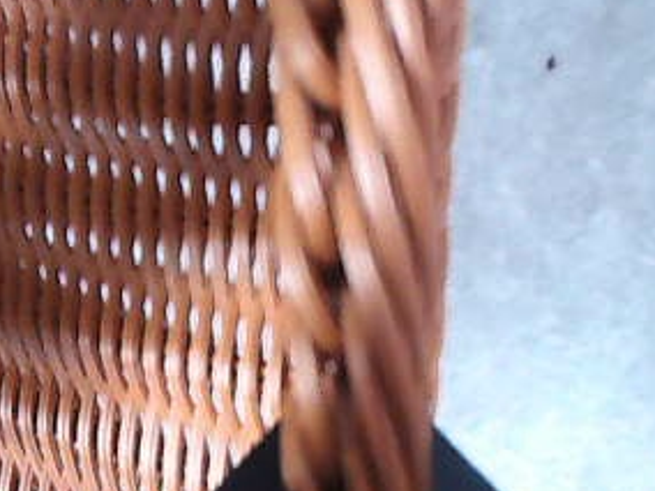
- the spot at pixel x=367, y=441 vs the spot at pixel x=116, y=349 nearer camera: the spot at pixel x=367, y=441
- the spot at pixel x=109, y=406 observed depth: 181 mm
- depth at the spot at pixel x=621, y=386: 311 mm
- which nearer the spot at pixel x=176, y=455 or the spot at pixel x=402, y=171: the spot at pixel x=402, y=171
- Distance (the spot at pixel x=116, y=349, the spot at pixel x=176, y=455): 21 mm
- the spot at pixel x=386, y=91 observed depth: 86 mm
